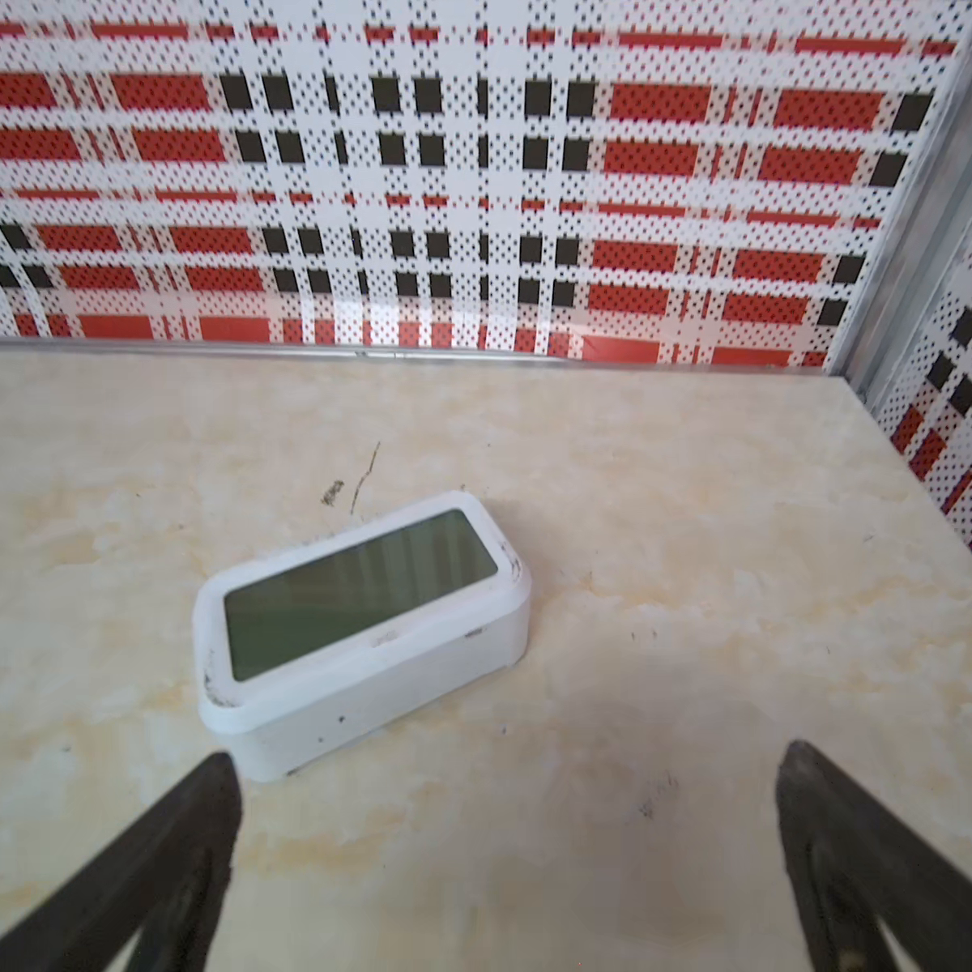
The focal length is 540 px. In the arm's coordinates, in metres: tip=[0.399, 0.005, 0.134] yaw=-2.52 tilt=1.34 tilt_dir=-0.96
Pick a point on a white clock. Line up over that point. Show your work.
White clock: pixel (361, 624)
Spot straight below the gripper: (488, 970)
Offset right in the picture ≈ -0.052 m
Offset up in the picture ≈ 0.092 m
Picture right, in the arm's axes = (cos(yaw), sin(yaw)) = (cos(-2.52), sin(-2.52)) = (-0.813, -0.582)
Picture up, in the arm's axes = (-sin(yaw), cos(yaw)) = (0.582, -0.813)
Move = offset right × picture right + offset up × picture up = -0.052 × (-0.813, -0.582) + 0.092 × (0.582, -0.813) = (0.096, -0.045) m
New position = tip + move = (0.399, 0.005) + (0.096, -0.045) = (0.495, -0.040) m
Length of the move = √(0.096² + (-0.045)²) = 0.106 m
Lined up already (within 0.02 m)? 0.106 ≥ 0.02, so no
